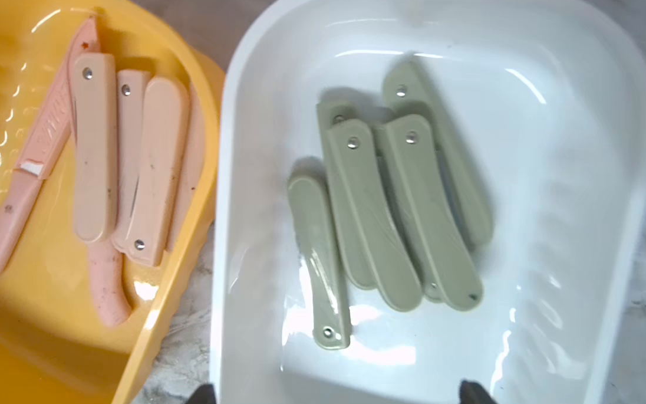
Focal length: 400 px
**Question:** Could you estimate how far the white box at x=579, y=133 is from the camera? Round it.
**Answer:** 19 cm.

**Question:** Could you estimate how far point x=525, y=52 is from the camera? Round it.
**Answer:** 19 cm.

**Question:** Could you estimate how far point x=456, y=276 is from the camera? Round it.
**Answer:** 21 cm.

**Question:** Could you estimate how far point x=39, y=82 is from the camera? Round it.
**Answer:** 25 cm.

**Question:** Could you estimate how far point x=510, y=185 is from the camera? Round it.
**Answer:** 21 cm.

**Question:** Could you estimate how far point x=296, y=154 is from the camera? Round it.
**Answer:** 23 cm.

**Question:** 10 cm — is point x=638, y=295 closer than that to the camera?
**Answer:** No.

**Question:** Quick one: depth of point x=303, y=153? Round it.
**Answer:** The camera is 23 cm from point x=303, y=153.

